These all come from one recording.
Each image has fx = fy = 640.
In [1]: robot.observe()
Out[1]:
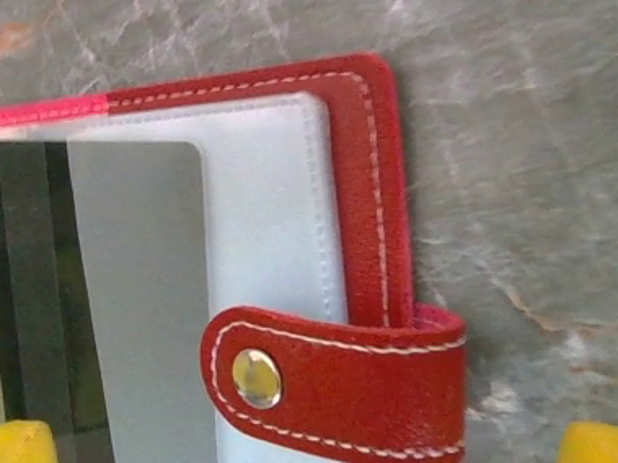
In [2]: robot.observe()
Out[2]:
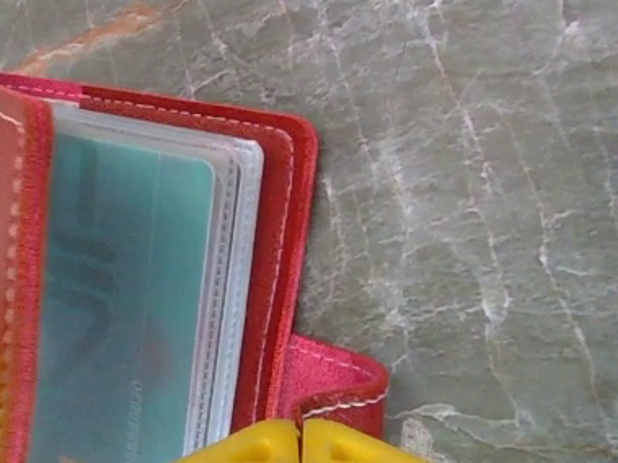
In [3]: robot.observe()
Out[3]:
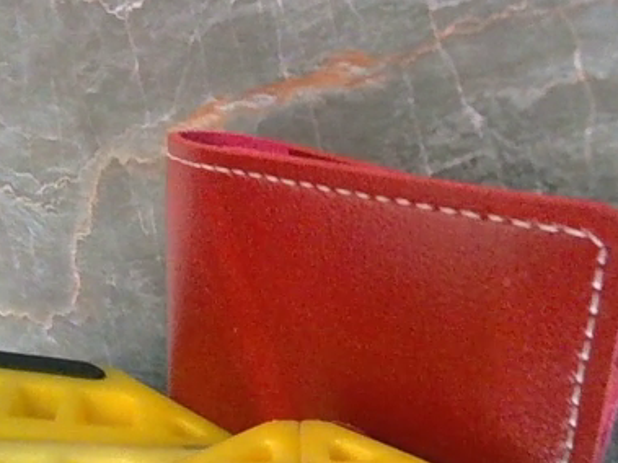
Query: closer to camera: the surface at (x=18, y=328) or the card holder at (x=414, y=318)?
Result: the card holder at (x=414, y=318)
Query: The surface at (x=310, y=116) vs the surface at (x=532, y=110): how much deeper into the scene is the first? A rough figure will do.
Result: about 0.02 metres
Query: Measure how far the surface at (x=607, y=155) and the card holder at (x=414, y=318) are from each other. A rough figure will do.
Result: about 0.03 metres
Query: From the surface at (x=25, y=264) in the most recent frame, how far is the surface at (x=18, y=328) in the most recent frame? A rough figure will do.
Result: about 0.02 metres
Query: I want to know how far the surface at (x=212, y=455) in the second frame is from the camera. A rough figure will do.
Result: about 0.08 metres
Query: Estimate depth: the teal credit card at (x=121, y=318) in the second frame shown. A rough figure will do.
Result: about 0.12 metres
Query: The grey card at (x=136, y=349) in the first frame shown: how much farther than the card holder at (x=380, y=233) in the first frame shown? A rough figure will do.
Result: about 0.02 metres
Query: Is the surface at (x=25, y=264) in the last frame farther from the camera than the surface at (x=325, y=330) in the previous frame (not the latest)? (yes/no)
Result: yes
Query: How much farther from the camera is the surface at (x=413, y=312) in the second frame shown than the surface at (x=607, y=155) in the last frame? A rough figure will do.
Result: 0.03 metres
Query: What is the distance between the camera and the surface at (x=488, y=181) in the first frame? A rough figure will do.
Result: about 0.10 metres
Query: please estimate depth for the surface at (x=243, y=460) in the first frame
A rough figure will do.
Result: about 0.12 metres
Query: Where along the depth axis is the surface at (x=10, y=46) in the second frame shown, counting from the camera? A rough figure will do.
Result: about 0.15 metres
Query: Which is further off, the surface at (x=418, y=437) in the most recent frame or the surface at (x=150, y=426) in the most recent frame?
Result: the surface at (x=150, y=426) in the most recent frame
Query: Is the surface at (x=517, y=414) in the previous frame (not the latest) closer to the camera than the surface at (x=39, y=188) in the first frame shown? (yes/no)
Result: yes
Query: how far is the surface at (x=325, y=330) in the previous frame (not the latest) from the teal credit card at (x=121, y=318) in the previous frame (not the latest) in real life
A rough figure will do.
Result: about 0.04 metres
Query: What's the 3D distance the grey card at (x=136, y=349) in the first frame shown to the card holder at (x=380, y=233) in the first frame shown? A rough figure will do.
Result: about 0.06 metres
